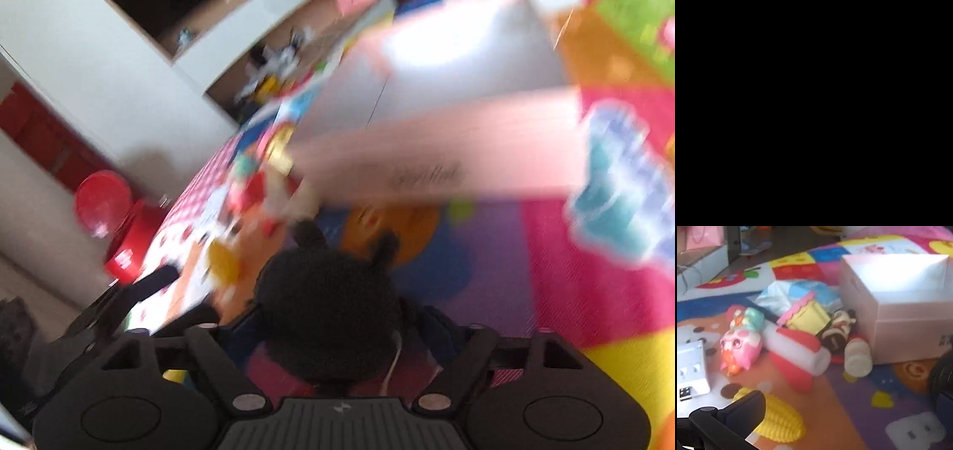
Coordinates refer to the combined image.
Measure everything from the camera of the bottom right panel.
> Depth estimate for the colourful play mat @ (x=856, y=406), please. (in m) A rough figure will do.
0.22
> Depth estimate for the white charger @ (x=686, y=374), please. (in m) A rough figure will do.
0.24
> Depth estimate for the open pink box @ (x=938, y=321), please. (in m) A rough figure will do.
0.25
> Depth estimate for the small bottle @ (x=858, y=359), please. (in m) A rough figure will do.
0.24
